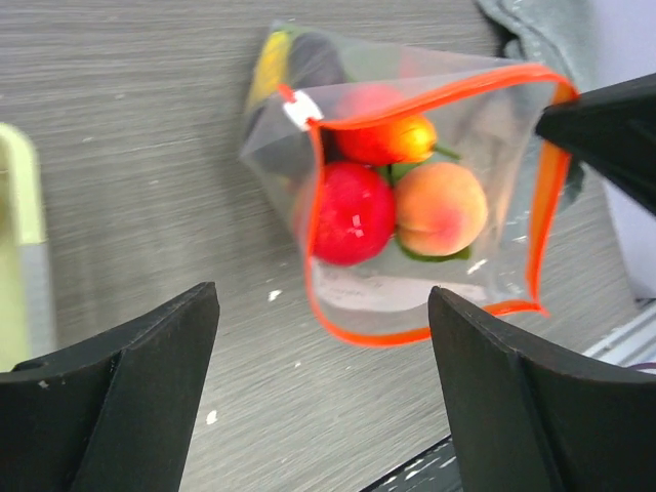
the red fruit at (356,214) left-right relation to gripper ... right
lateral gap from the fingertips to the yellow-orange fruit at (441,195) ... 82 millimeters to the right
TCP approach offset of the red fruit at (356,214) ... 108 millimeters
